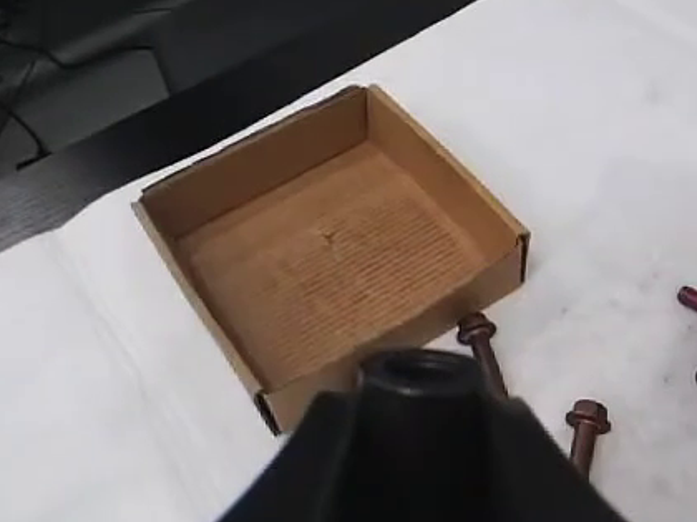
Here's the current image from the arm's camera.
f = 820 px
Prompt: Depth estimate for the black sleeve @ (414, 519), please.
A. 10.5 centimetres
B. 5.6 centimetres
C. 3.0 centimetres
D. 19.8 centimetres
Response: A

Prompt: From the camera's point of view, which is nearer: the point at (473, 290) or the point at (110, 108)?
A. the point at (473, 290)
B. the point at (110, 108)
Response: A

Prompt: which one closer to camera, the point at (243, 468) or the point at (311, 274)?
A. the point at (243, 468)
B. the point at (311, 274)
Response: A

Prompt: Tell me the distance between the camera and the point at (497, 280).
A. 25.5 centimetres
B. 16.2 centimetres
C. 40.3 centimetres
D. 63.6 centimetres
Response: C

Prompt: How far back from the lens is the point at (196, 411)?
A. 77.7 centimetres
B. 21.6 centimetres
C. 40.9 centimetres
Response: C

Prompt: camera to the point at (546, 209) distance pls
A. 45.4 centimetres
B. 9.7 centimetres
C. 21.0 centimetres
D. 4.5 centimetres
Response: A

Prompt: How far apart are the black sleeve @ (414, 519) and the point at (243, 468) in real space, point to point?
A. 29.3 centimetres
B. 15.6 centimetres
Response: A

Prompt: Using depth, how far is the point at (546, 209) from the point at (196, 411)?
A. 21.6 centimetres
B. 12.6 centimetres
C. 4.3 centimetres
D. 7.3 centimetres
Response: A

